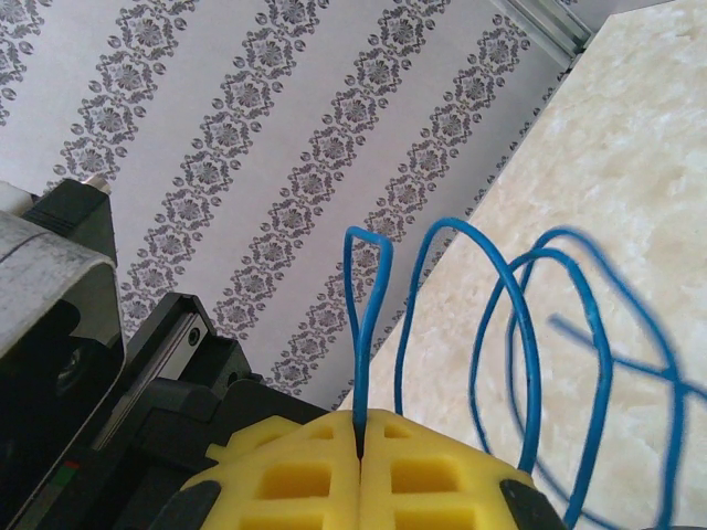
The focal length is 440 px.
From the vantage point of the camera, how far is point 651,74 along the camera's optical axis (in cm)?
43.5

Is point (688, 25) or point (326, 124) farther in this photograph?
point (326, 124)

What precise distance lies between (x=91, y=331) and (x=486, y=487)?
0.073 metres

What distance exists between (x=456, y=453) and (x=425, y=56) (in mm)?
626

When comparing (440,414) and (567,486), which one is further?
(440,414)

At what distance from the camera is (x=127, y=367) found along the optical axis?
121 mm

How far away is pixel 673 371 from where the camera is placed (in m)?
0.294

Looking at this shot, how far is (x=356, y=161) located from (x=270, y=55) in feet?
0.594

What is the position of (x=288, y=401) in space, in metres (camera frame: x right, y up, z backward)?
(-0.017, -0.035, -0.114)

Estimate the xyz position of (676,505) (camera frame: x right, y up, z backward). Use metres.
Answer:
(0.195, -0.142, -0.260)

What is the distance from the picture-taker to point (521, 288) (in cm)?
45.8

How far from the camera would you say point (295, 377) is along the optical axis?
752 mm

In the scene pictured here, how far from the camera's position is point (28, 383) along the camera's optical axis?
0.222 ft

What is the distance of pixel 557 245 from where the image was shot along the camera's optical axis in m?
0.440

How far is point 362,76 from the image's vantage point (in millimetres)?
595

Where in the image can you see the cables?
(367, 287)

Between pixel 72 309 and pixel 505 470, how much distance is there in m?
0.073
